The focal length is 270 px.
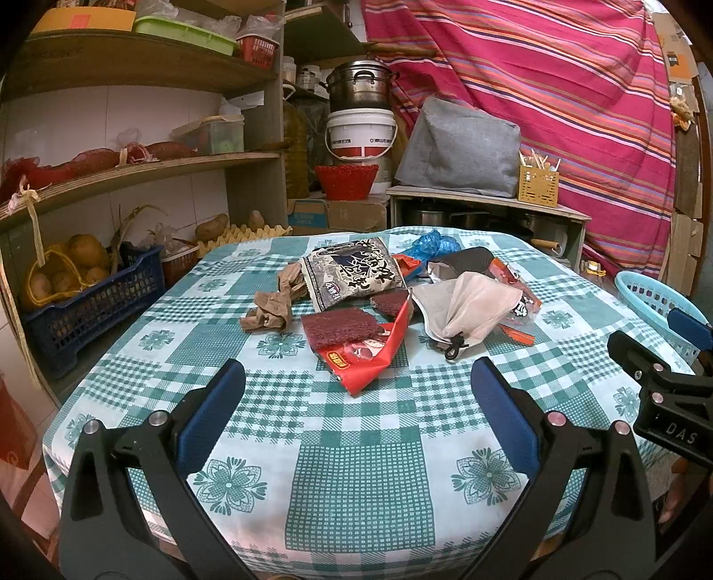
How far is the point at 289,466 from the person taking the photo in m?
0.139

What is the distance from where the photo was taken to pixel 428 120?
0.876m

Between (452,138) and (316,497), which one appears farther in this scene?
(452,138)

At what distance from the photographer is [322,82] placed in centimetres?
105.8

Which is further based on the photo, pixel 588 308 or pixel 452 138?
pixel 452 138

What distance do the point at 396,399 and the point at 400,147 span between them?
1.157m

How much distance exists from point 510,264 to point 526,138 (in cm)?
92.8

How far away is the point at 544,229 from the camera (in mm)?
886

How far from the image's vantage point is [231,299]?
1.145ft

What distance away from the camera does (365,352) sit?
0.215 m

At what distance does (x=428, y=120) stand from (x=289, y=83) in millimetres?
561

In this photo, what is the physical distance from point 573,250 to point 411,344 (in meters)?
0.940

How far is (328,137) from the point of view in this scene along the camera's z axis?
107.6 centimetres

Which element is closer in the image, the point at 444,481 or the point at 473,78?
the point at 444,481

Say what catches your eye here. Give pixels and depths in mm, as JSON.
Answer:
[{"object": "black-and-white printed packet", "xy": [351, 272], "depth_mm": 333}, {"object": "blue plastic bag", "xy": [434, 243], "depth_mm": 388}, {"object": "cream drawstring pouch", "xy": [463, 307], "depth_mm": 233}, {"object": "table", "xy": [356, 490], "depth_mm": 125}, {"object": "red wrapper", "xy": [369, 357], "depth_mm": 210}]

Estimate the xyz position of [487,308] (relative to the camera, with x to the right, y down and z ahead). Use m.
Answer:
(0.117, 0.021, 0.226)

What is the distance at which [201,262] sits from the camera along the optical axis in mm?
488

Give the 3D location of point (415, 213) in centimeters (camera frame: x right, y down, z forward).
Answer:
(22.6, -27.0, 101.4)
